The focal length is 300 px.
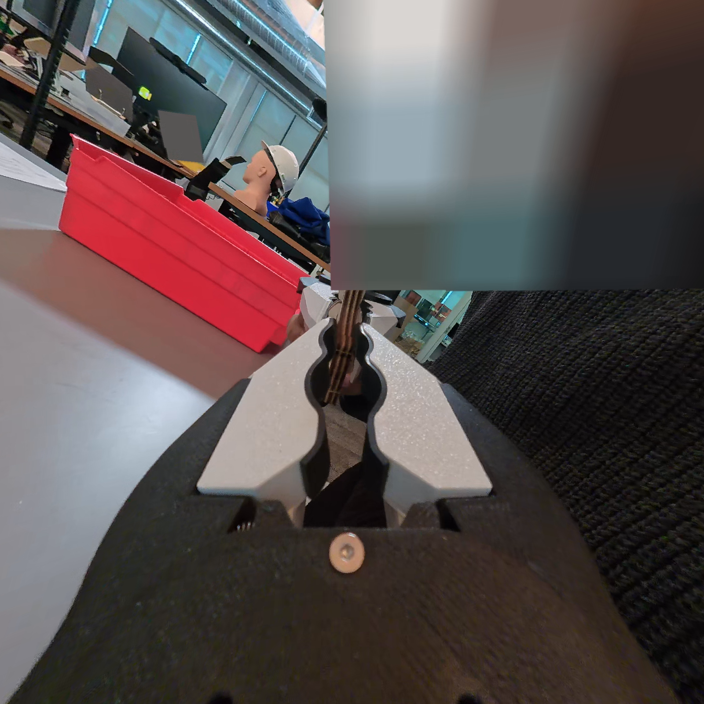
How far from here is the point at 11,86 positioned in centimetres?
161.6

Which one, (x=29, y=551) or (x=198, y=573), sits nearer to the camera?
(x=198, y=573)

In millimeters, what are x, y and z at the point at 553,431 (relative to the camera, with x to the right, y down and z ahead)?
(104, 41, 153)

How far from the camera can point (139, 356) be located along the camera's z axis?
246mm

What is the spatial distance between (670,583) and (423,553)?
0.342 feet

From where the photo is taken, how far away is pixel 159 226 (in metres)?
0.33

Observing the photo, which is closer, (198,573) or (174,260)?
(198,573)

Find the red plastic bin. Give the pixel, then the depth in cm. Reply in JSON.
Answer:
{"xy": [171, 244], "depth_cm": 33.8}

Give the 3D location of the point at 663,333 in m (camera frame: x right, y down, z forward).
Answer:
(0.133, -0.008, 0.126)

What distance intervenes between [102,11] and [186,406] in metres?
7.91

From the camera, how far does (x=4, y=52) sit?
171.8 cm

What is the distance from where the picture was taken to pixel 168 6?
4.86 meters

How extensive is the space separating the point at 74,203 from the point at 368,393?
424mm

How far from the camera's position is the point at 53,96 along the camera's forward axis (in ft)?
5.93

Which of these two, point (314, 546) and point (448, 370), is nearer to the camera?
point (314, 546)

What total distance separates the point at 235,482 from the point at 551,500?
2.67 inches

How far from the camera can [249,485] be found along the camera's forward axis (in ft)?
0.21

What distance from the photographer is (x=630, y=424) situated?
0.12 metres
